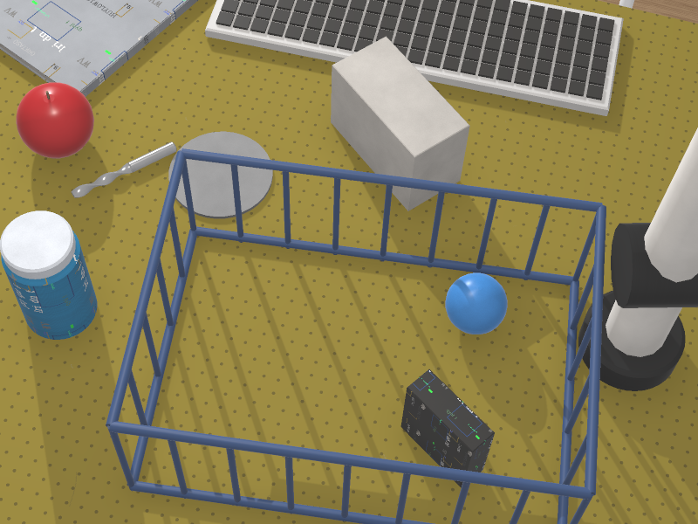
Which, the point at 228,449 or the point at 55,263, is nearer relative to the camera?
the point at 228,449

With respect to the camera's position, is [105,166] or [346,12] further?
[346,12]

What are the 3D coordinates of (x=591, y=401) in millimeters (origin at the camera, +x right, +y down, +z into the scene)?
(190, 109, 965)

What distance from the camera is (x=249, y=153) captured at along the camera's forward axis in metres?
1.24

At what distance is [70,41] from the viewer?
130.1 centimetres

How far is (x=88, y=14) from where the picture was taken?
132.1 centimetres

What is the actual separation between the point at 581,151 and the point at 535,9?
182 mm

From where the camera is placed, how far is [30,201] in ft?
3.97

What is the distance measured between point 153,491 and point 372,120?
0.40m

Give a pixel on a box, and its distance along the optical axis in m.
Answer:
[397,120], 1.158 m

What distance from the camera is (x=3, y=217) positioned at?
120.0 cm

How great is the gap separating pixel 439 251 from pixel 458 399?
0.697ft

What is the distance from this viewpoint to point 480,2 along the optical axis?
1338 mm

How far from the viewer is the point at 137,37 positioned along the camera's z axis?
1305 mm

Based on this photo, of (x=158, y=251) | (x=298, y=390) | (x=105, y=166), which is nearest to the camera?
(x=158, y=251)

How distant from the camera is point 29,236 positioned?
1044 millimetres

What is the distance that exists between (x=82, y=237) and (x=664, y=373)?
0.56m

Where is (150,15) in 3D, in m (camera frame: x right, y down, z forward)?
(-0.213, -0.265, 1.322)
